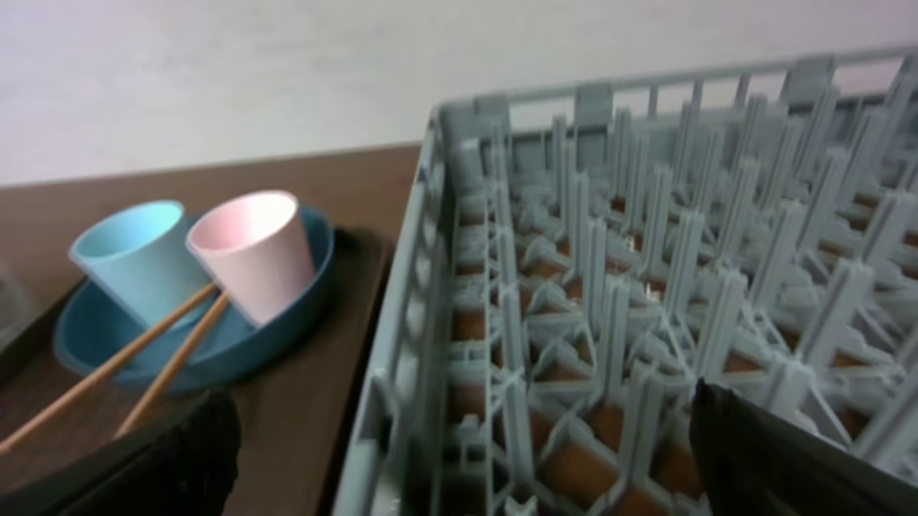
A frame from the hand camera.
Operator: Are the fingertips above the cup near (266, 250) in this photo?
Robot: No.
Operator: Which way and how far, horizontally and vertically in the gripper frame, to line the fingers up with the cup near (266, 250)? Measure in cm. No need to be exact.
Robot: 13 centimeters to the left, 5 centimeters down.
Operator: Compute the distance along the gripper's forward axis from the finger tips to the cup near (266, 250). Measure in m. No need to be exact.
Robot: ~0.21 meters.
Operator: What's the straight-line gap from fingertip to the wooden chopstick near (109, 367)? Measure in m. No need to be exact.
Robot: ~0.27 meters.
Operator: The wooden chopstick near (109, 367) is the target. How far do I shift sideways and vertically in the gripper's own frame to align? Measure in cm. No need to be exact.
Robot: 21 centimeters to the left, 10 centimeters down.
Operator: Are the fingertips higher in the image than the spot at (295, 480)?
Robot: Yes.
